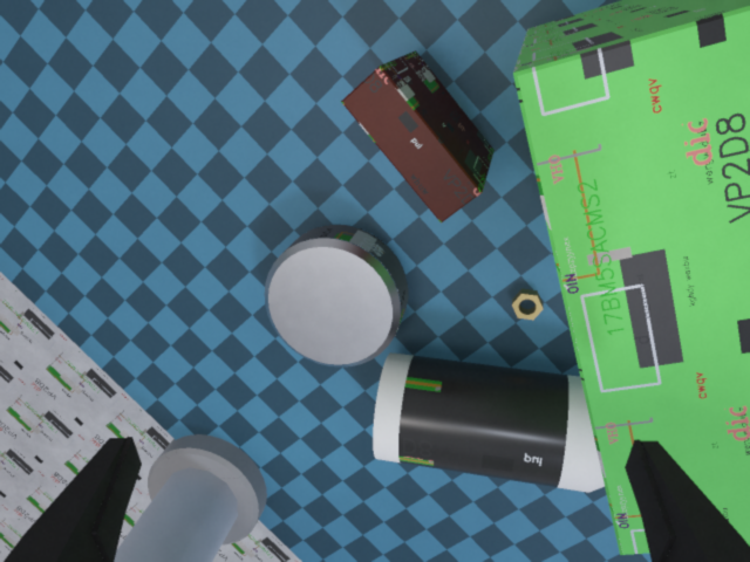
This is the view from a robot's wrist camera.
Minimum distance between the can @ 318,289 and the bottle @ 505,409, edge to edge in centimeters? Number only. 0.4
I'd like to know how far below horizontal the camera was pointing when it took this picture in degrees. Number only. 64
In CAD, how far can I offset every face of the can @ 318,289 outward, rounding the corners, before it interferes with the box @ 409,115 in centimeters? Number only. 6.2
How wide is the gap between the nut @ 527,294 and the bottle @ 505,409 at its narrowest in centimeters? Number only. 3.0
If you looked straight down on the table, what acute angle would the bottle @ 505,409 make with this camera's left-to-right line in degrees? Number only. 1
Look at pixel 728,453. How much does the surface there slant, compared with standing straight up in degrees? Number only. 90
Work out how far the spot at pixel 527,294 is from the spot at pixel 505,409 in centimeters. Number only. 7.0
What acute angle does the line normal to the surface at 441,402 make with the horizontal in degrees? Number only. 45
